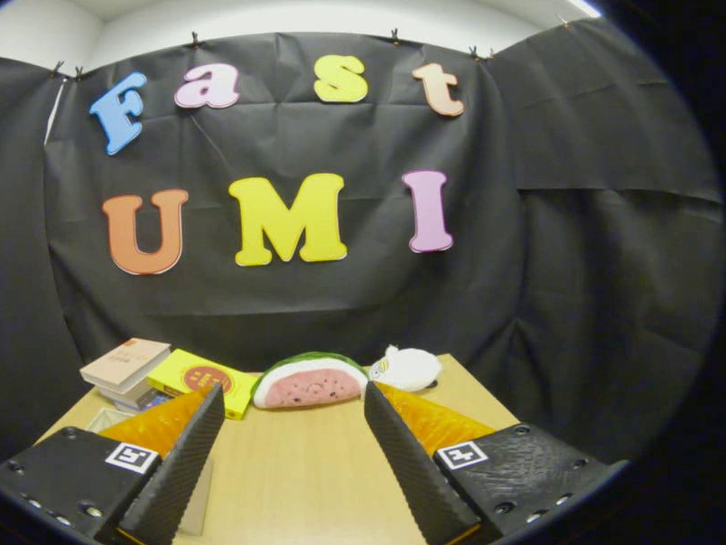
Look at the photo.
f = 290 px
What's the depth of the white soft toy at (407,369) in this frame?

It's roughly 70.5 centimeters from the lens.

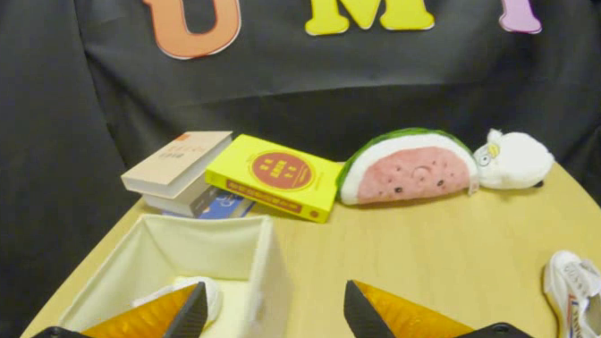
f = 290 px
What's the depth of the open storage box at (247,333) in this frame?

It's roughly 20.6 centimeters from the lens.

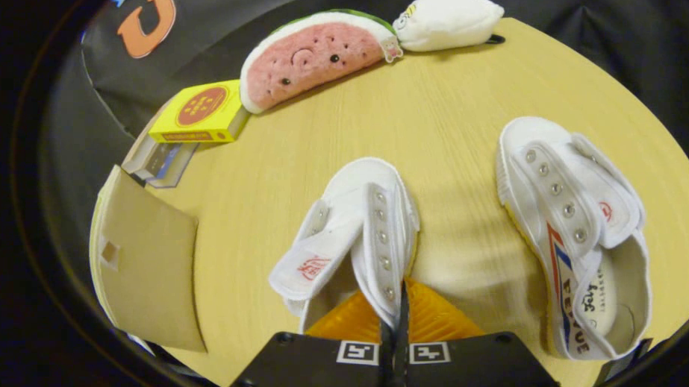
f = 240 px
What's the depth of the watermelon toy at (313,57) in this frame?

It's roughly 32.7 centimeters from the lens.

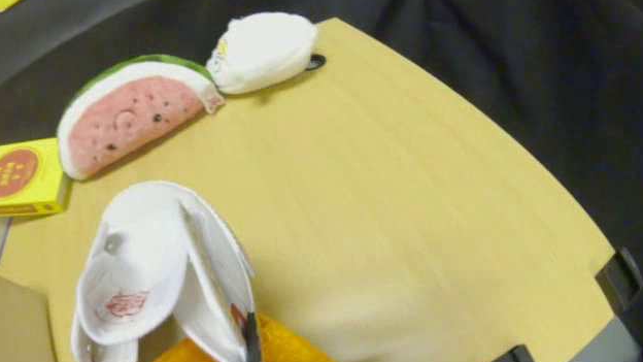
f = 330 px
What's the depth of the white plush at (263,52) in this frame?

It's roughly 47.2 centimeters from the lens.

